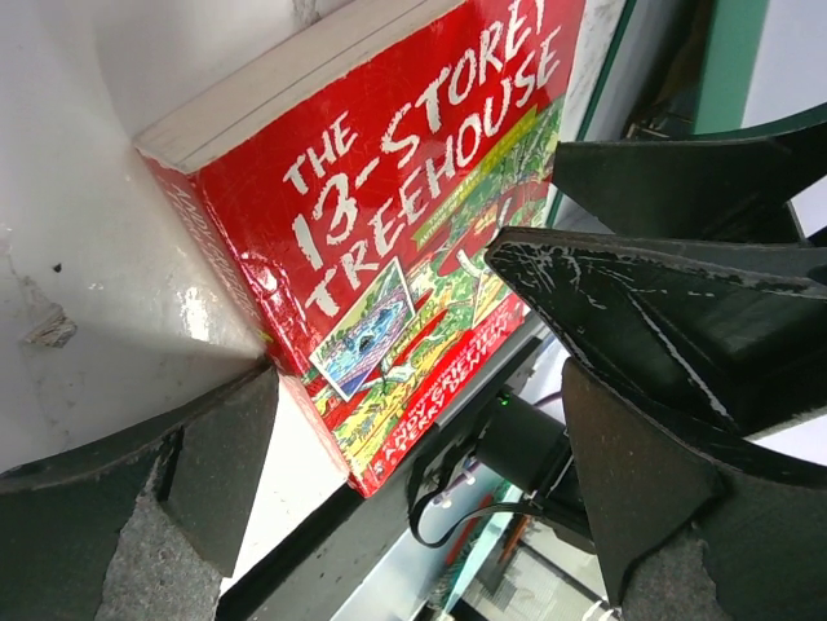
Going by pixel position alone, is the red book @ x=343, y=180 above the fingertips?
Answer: Yes
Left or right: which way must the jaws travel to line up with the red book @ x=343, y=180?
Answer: Left
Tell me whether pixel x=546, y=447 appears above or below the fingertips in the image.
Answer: Below
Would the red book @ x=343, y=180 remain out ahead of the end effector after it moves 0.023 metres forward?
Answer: No
